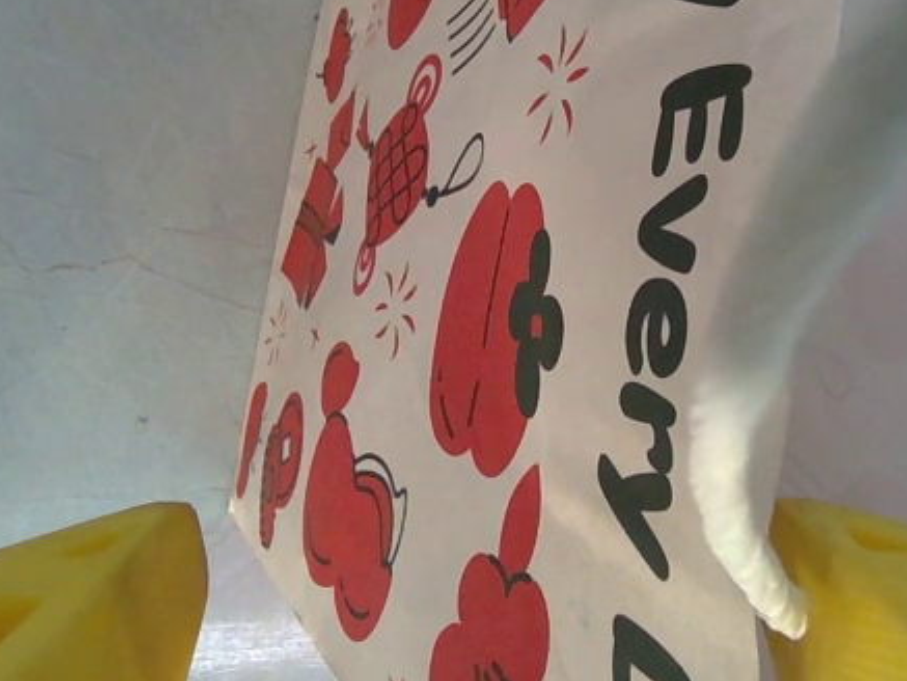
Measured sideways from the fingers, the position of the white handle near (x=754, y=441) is 1 inch to the right.
